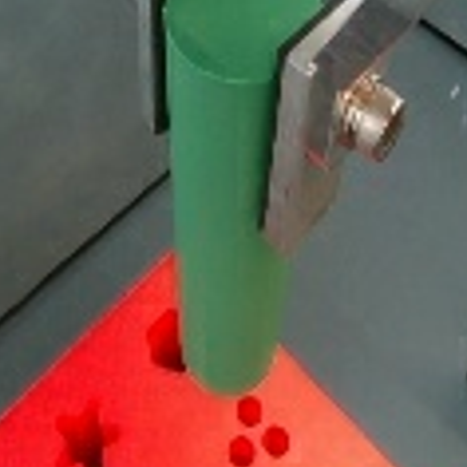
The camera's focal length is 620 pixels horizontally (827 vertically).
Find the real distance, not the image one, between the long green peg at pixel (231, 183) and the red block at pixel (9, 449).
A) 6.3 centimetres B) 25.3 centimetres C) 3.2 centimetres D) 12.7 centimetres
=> B) 25.3 centimetres
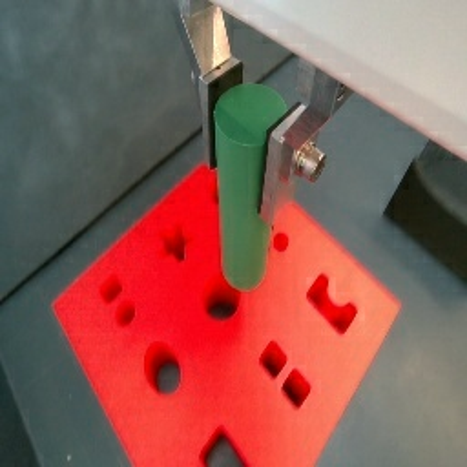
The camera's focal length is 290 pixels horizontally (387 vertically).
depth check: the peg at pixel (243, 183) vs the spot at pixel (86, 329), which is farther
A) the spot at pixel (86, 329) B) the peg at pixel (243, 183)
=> A) the spot at pixel (86, 329)
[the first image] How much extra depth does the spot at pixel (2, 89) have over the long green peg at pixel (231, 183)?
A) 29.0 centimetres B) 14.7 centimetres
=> A) 29.0 centimetres
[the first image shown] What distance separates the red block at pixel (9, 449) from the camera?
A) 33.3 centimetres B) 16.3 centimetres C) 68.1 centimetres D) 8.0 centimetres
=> A) 33.3 centimetres
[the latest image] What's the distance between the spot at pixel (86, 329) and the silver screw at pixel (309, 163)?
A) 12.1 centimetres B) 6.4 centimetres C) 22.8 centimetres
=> C) 22.8 centimetres
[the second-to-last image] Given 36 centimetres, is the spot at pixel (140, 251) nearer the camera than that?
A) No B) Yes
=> A) No
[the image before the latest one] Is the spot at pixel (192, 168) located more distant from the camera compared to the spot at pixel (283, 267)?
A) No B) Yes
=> A) No
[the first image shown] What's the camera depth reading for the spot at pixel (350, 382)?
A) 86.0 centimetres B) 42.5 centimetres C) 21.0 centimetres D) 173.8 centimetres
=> B) 42.5 centimetres
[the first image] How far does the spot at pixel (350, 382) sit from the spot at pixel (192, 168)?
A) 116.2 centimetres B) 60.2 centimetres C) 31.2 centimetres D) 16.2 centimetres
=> C) 31.2 centimetres
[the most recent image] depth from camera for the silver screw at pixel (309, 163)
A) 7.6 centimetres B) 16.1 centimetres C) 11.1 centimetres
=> C) 11.1 centimetres
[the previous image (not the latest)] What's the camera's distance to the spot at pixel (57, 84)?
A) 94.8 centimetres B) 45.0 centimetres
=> B) 45.0 centimetres
